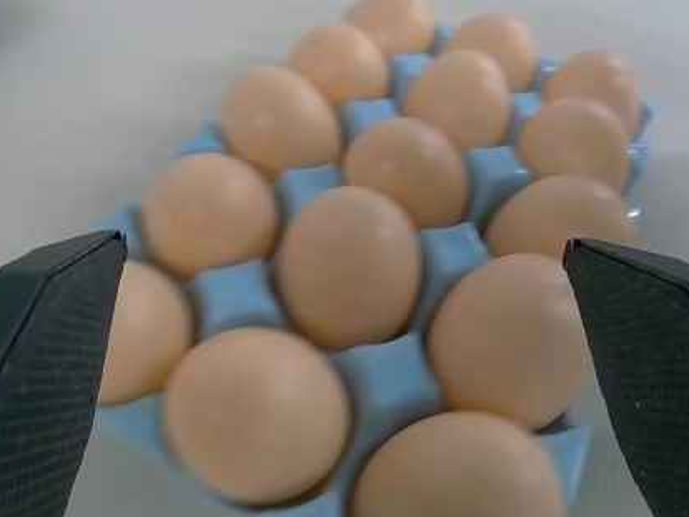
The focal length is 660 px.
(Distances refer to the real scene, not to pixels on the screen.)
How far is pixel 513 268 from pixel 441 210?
0.036m

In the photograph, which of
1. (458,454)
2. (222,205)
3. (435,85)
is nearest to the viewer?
(458,454)

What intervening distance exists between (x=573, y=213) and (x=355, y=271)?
2.74 inches

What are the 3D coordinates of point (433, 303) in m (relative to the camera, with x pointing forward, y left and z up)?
(0.183, -0.024, -0.012)

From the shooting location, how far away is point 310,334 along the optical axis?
177mm

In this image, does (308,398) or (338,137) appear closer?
(308,398)

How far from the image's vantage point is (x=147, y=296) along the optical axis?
168mm

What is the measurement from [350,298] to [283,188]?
46 mm

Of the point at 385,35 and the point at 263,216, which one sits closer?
the point at 263,216

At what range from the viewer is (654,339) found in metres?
0.081

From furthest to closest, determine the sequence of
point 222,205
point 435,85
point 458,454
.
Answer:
point 435,85 > point 222,205 > point 458,454

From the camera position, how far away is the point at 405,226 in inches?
7.16

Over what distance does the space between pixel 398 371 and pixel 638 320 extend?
0.086m

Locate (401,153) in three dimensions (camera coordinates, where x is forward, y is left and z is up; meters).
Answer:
(0.198, -0.017, 0.032)

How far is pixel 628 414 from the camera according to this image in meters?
0.088

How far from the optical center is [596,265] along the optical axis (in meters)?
0.097

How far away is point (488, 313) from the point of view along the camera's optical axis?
0.168 m

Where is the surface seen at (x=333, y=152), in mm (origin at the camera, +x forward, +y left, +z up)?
(219, 4, 36)

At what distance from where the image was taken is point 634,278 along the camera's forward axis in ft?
0.285

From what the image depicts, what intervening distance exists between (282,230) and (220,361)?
0.183 ft

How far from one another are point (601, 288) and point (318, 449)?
0.081 m

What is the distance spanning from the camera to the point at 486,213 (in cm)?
21.5
